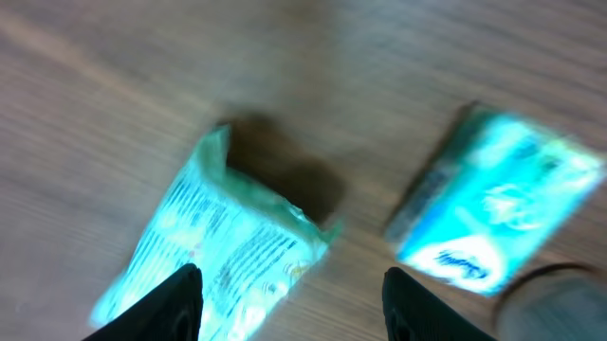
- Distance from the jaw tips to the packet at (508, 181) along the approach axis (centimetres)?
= 3.8
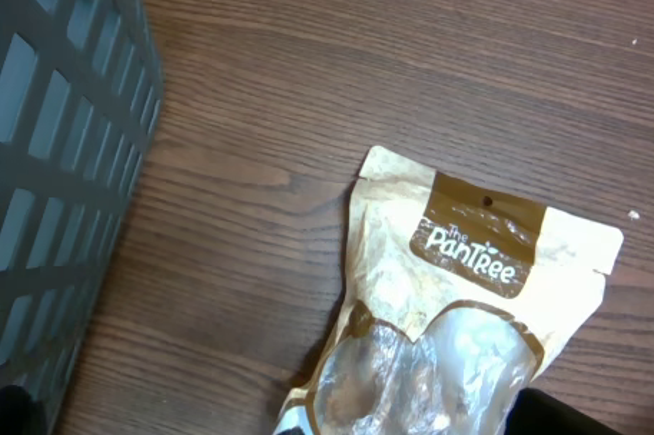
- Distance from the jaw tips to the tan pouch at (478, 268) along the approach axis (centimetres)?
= 17.4
